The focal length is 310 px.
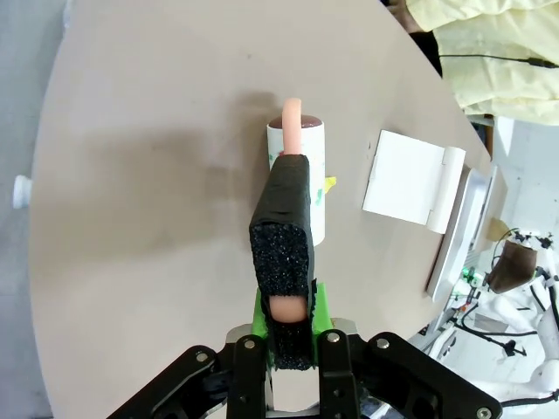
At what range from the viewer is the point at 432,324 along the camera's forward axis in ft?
6.638

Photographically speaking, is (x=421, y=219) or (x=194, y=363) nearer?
(x=194, y=363)

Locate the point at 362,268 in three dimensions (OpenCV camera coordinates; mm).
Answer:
(111, 61, 439)

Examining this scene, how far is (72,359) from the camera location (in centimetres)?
18.1

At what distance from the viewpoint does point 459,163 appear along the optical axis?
0.341 meters

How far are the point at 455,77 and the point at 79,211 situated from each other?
70.5 cm

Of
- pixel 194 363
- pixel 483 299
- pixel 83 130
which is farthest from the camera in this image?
pixel 483 299

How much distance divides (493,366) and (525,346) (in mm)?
1442

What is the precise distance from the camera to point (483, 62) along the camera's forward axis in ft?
1.602

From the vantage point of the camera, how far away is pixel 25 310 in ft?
0.489

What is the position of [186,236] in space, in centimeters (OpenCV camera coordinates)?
(-7.3, 0.8, 22.4)

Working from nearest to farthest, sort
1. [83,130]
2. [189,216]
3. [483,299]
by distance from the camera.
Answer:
[83,130] → [189,216] → [483,299]

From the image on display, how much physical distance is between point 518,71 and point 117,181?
675 mm

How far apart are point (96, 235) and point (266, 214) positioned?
5.26 inches

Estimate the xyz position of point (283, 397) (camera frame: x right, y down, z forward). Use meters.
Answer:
(-0.003, 0.250, 0.413)

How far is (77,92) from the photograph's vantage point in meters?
0.140

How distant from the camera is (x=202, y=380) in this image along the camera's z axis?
3.62 inches

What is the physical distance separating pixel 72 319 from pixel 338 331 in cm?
18.0

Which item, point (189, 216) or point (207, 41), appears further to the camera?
point (189, 216)

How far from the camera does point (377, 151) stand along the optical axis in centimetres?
36.7

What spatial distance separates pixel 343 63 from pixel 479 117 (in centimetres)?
135.0

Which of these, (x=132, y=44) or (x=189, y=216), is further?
(x=189, y=216)

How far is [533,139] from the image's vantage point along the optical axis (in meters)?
3.008
